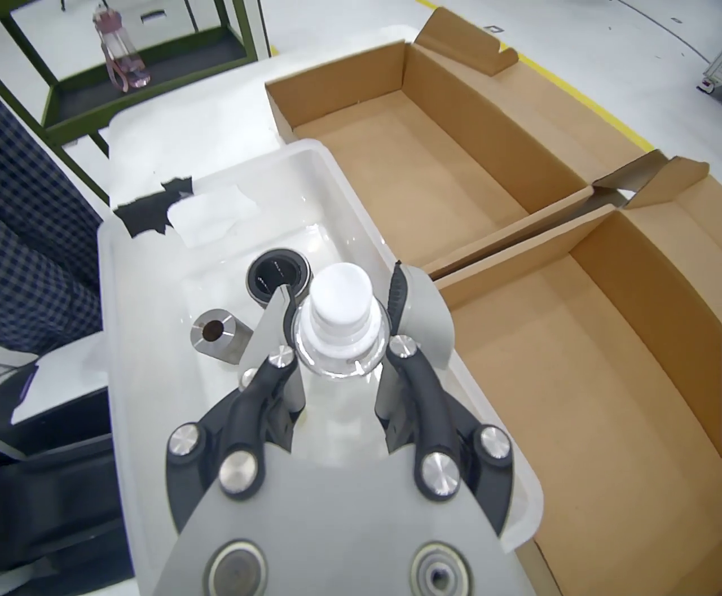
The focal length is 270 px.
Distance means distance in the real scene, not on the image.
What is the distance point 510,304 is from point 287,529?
267mm

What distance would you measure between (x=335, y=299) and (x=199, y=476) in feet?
0.187

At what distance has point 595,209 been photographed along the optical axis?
0.233m

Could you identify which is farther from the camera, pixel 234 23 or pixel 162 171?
pixel 234 23

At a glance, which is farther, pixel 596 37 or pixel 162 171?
pixel 596 37

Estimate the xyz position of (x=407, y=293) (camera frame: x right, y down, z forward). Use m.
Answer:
(0.022, 0.003, 0.106)

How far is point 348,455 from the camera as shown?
0.723 ft

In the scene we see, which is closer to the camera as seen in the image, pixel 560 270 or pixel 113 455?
pixel 560 270

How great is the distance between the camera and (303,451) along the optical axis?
0.224m

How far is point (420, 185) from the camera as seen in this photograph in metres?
0.327

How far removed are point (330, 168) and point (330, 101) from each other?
0.760ft

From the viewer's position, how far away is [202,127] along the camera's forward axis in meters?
0.410

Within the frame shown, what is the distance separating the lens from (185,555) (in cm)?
4.5

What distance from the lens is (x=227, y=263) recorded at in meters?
0.300

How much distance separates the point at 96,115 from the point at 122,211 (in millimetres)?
821

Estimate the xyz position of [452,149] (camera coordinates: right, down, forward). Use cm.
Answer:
(13.5, -17.9, 34.9)

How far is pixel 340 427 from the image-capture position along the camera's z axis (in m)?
0.229
